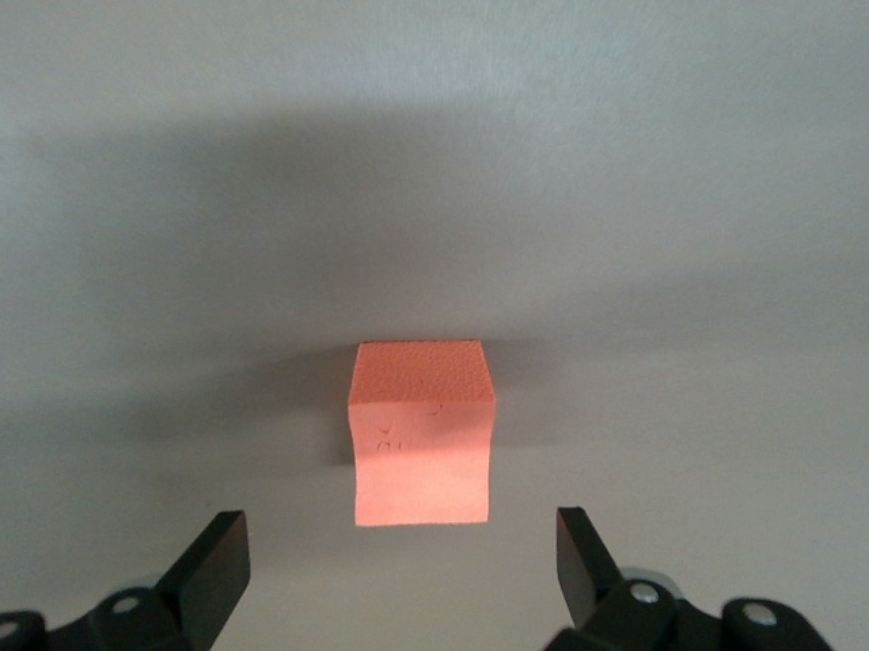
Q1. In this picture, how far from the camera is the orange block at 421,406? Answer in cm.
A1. 20.4 centimetres

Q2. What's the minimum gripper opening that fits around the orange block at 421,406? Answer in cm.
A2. 5.5 centimetres

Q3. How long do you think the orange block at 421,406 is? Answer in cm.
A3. 8.0 centimetres

